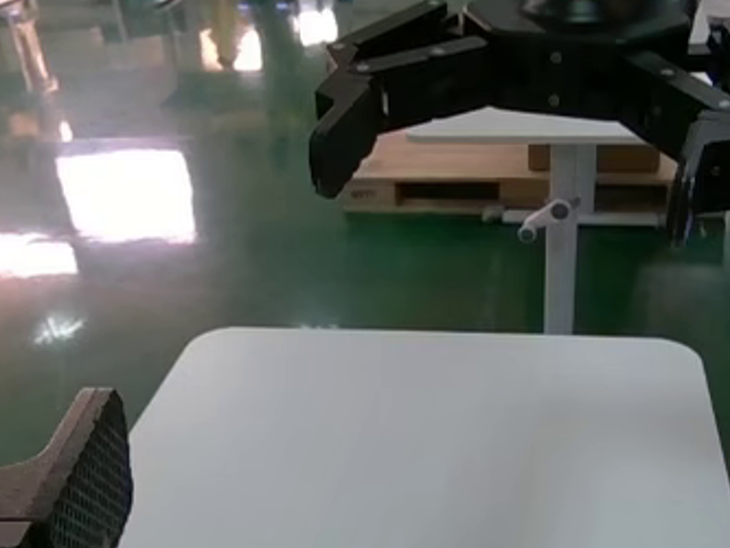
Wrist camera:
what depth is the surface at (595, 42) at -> Around 377 mm.
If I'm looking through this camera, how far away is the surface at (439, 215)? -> Around 2747 mm.
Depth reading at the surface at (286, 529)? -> Around 739 mm.
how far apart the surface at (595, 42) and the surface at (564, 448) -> Around 538 mm.
